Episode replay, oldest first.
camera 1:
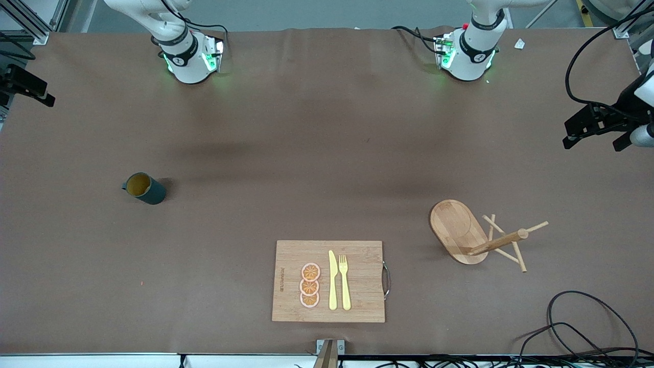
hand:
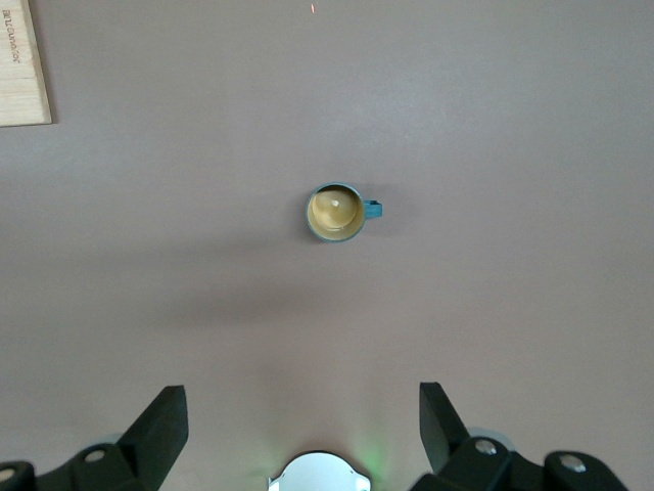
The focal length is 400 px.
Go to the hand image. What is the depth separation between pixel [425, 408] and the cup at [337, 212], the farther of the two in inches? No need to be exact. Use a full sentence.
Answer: The camera's distance to the cup at [337, 212] is greater than its distance to pixel [425, 408] by 19 inches.
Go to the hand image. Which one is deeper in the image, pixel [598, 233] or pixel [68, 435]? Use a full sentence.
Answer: Comparing how far pixel [68, 435] and pixel [598, 233] are from the camera, the farther is pixel [68, 435].
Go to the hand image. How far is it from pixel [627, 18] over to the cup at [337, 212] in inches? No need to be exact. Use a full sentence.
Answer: The direct distance between pixel [627, 18] and the cup at [337, 212] works out to 20 inches.
